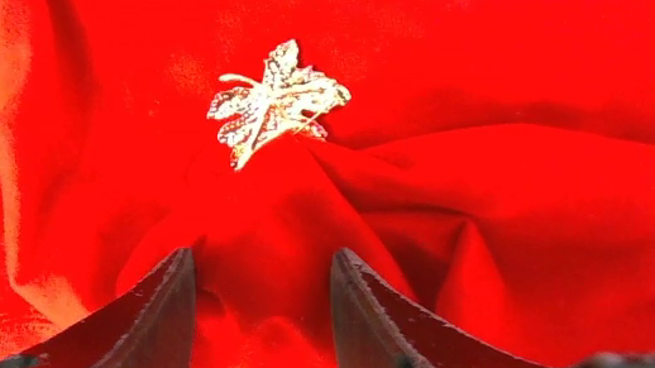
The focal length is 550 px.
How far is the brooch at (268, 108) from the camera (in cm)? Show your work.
Real size ≈ 3.6 cm
Edge pixels: (218, 134), (328, 78)
Apparent size = √((328 − 218)² + (134 − 78)²) = 123 px
Depth = focal length × real size ÷ apparent size = 550 × 3.6 ÷ 123 = 16.1 cm
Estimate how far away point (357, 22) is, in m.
0.148
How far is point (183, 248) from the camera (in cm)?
14.8
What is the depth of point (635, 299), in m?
0.143
